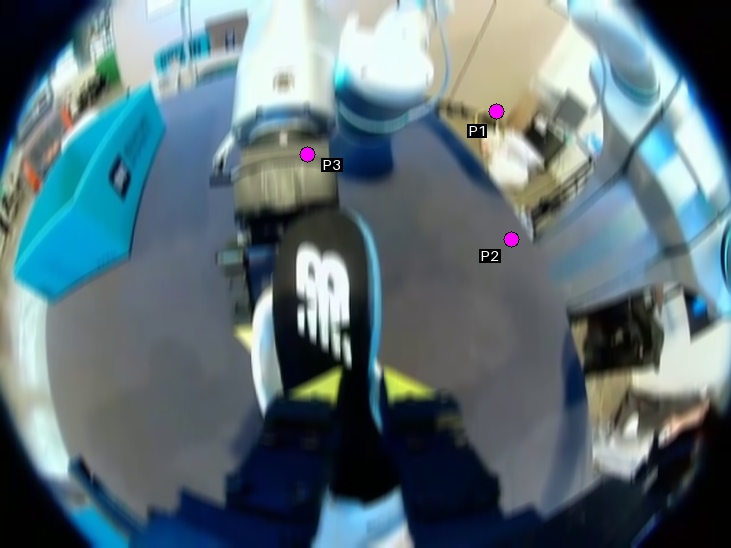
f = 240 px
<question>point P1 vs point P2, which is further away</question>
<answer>point P1</answer>
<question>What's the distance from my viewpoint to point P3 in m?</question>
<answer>0.156</answer>
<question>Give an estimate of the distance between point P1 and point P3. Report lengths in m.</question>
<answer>2.981</answer>
